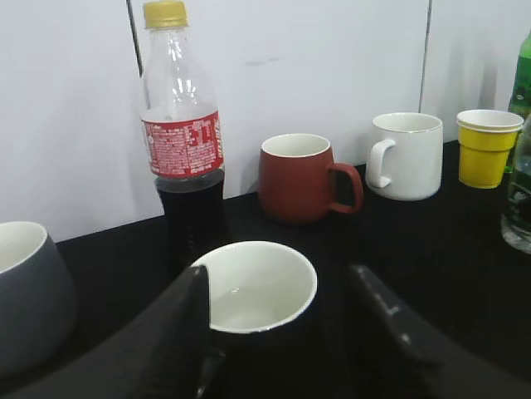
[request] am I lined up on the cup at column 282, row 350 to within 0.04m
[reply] no
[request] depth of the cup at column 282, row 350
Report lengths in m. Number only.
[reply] 0.209
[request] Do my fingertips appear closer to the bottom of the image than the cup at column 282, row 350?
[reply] no
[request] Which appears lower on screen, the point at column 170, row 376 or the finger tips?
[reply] the point at column 170, row 376
